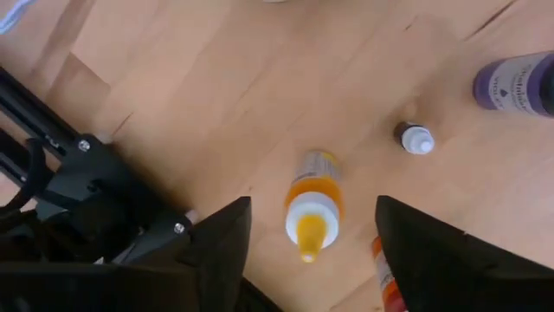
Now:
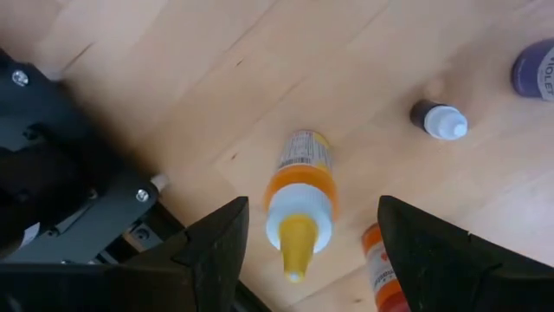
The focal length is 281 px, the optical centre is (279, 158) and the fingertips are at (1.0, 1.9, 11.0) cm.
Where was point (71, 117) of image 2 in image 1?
[120, 171]
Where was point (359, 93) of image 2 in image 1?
[348, 120]
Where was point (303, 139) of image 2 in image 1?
[312, 158]
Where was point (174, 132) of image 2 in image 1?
[201, 172]
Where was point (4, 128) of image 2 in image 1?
[74, 185]
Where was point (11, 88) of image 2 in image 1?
[77, 154]
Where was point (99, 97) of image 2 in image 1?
[140, 153]
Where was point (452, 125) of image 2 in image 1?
[420, 142]
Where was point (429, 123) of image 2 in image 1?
[405, 142]
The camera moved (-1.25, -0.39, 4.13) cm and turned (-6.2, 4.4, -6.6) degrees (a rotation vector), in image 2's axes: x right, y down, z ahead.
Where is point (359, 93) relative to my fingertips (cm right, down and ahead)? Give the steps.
Same point in image 1: (348, 120)
Lens distortion: small
Corrected for the turn = (348, 120) rotated by (6.2, -4.4, 6.6) degrees = (332, 96)
Disparity in x = 332 - 359 = -27 px
Pixels from centre = 332 - 279 = 53 px
Depth = (focal length * move right - pixels from centre * move ahead) / disparity = (281 * (-1.25) - 53 * 4.13) / (-27) = (-351.25 - 218.89) / (-27) = -570.14 / (-27) = 21.1 cm
Right of the camera ≈ 6.1 cm
Down from the camera ≈ -5.0 cm
From the fingertips = (right, down, depth) - fingertips = (6.1, -5.0, 21.1) - (1.0, 1.9, 11.0) = (5.1, -6.9, 10.1) cm
Would closing now pinch that exact spot? no
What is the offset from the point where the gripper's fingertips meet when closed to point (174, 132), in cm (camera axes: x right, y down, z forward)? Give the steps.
Same point in image 1: (201, 172)
Lens distortion: small
Corrected for the turn = (201, 172) rotated by (6.2, -4.4, 6.6) degrees = (178, 131)
Disparity in x = 178 - 174 = 4 px, too small to triangulate
Estimated depth ≈ 21.4 cm
Right of the camera = (x - centre x) * depth / focal length = (174 - 279) * 21.4 / 281 = -8.0 cm
Down from the camera = (y - centre y) * depth / focal length = (132 - 158) * 21.4 / 281 = -2.0 cm
From the fingertips = (right, down, depth) - fingertips = (-8.0, -2.0, 21.4) - (1.0, 1.9, 11.0) = (-9.0, -3.9, 10.4) cm
Would closing now pinch that exact spot? no
